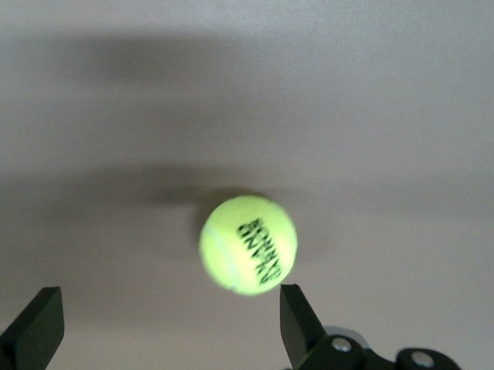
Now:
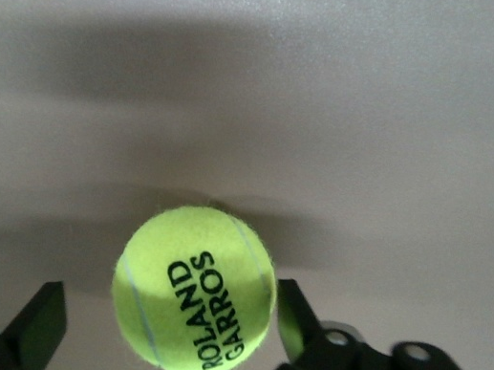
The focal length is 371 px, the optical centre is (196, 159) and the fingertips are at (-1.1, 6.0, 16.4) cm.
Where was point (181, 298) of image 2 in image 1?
[247, 243]
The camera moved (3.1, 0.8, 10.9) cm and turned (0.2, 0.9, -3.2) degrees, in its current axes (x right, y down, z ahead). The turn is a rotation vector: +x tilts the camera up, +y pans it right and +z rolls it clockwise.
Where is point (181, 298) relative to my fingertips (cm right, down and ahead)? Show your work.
In image 1: (247, 243)
Lens distortion: small
With the camera's turn undone = (247, 243) rotated by (-0.2, -0.9, 3.2) degrees = (236, 247)
Disparity in x = 236 - 181 = 55 px
Pixels from centre = 236 - 196 = 40 px
Depth = (focal length × move right - pixels from centre × move ahead) / disparity = (371 × 3.1 - 40 × 10.9) / 55 = (1150.1 - 436) / 55 = 714.1 / 55 = 13.0 cm
Right of the camera = (x - centre x) × depth / focal length = (181 - 196) × 13.0 / 371 = -0.5 cm
Down from the camera = (y - centre y) × depth / focal length = (298 - 159) × 13.0 / 371 = 4.9 cm
Offset = (right, down, depth) - fingertips = (-0.5, 4.9, 13.0) - (-1.1, 6.0, 16.4) = (0.6, -1.1, -3.4) cm
Between the fingers? maybe
